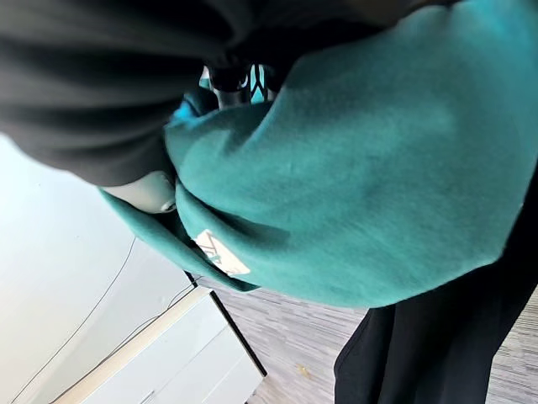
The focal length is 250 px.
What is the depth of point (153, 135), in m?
0.07
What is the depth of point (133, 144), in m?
0.07
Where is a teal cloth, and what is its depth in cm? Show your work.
Pixel: (365, 189)
Opposite edges: (305, 57), (402, 298)
Size in the image = sqrt((402 - 305)**2 + (298 - 57)**2) = 260 px
True size ~ 6.6 cm
Depth = focal length * true size / size in the image = 250 * 6.6 / 260 = 6.3 cm
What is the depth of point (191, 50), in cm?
5.3
